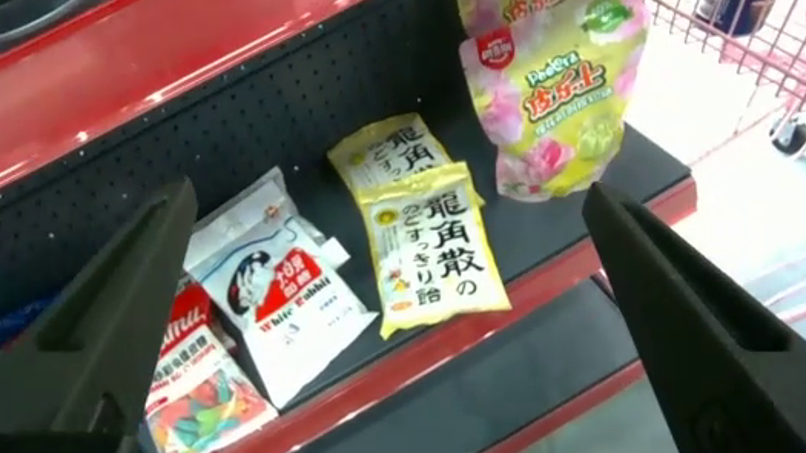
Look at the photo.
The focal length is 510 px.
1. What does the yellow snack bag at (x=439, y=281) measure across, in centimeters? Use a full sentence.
The width of the yellow snack bag at (x=439, y=281) is 12.3 cm.
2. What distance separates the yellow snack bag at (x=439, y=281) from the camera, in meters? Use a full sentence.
The estimated depth of the yellow snack bag at (x=439, y=281) from the camera is 0.519 m.
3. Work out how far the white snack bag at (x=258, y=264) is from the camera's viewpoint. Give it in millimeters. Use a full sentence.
The camera sees the white snack bag at (x=258, y=264) at a depth of 559 mm.
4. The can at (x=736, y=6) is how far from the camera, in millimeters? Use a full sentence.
The estimated depth of the can at (x=736, y=6) from the camera is 467 mm.
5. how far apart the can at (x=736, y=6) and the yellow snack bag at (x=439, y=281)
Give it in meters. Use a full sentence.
The straight-line distance between the can at (x=736, y=6) and the yellow snack bag at (x=439, y=281) is 0.377 m.
